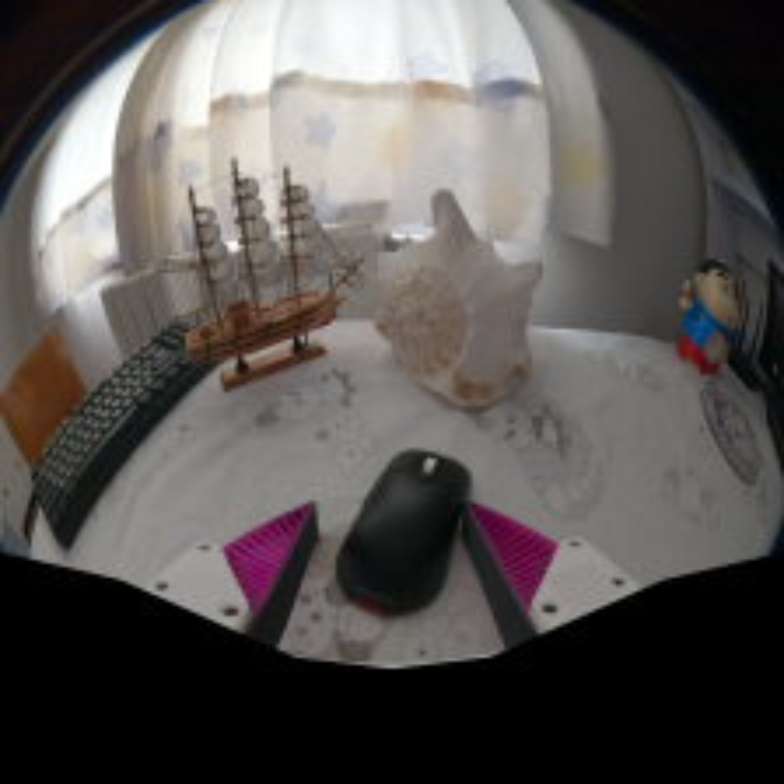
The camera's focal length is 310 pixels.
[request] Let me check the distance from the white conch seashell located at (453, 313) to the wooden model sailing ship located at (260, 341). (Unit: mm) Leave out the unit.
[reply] 198
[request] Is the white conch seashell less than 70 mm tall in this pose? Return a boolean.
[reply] False
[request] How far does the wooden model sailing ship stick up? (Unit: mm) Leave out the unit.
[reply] 200
